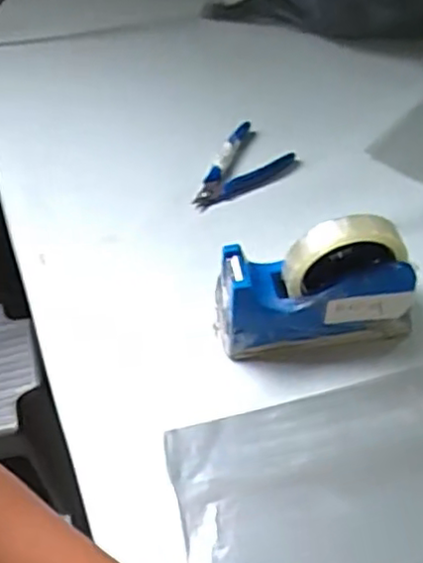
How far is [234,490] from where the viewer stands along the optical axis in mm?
479

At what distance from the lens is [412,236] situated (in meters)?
0.607

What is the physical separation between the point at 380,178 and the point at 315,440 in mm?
300

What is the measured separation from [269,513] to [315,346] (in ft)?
0.496

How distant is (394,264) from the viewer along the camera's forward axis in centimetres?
50.7

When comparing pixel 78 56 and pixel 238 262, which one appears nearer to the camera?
pixel 238 262

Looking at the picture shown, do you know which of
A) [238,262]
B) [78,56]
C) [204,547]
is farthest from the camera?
[78,56]

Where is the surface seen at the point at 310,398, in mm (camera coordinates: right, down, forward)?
(81, 96, 525)

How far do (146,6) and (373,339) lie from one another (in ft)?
1.698

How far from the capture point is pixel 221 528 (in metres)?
0.464

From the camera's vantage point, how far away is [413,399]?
1.676 feet

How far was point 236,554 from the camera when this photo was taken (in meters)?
0.452

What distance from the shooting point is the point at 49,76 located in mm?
846

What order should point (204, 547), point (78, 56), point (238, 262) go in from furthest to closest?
point (78, 56), point (238, 262), point (204, 547)

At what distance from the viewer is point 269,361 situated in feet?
1.813

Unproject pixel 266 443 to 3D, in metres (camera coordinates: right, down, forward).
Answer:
(0.043, 0.126, 0.502)

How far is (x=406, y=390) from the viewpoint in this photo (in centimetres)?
51.7

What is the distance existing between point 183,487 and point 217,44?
22.64 inches

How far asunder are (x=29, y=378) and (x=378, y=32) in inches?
26.91

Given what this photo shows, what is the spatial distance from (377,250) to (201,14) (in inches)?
18.50

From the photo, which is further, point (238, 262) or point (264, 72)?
point (264, 72)

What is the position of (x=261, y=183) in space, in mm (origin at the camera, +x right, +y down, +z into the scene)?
(51, -96, 674)
